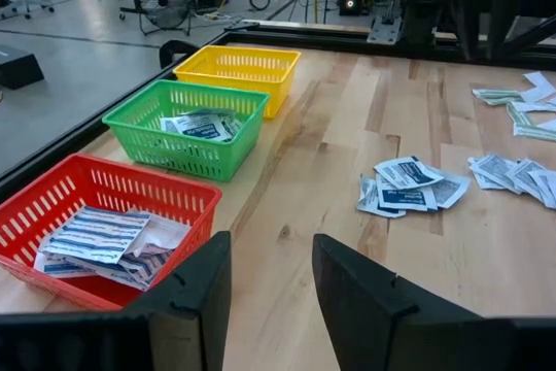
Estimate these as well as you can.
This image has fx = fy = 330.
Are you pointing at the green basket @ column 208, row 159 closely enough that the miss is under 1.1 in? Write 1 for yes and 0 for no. 0
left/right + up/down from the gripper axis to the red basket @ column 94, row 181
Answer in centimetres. 14.8 cm to the left, then 4.2 cm down
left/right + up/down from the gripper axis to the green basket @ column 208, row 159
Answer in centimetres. 4.7 cm to the left, then 3.0 cm down
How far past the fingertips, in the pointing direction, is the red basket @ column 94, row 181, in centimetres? 18.9 cm
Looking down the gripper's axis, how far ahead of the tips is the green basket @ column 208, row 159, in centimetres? 22.1 cm
